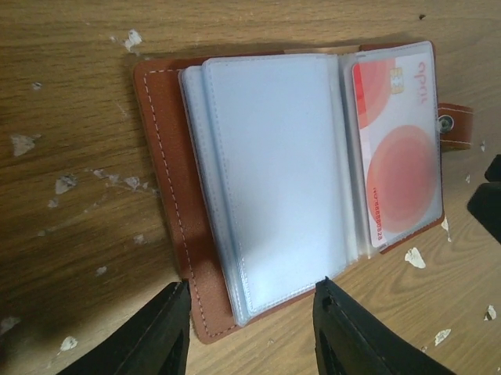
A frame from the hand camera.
The brown card holder at pixel (x=155, y=76) sits 7.7 cm from the gripper's fingertips.
